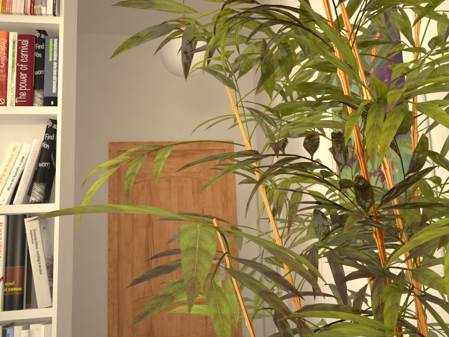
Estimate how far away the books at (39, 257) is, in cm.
181.6
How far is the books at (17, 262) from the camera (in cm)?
179.3
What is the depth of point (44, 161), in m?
1.829
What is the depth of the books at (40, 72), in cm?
193.7
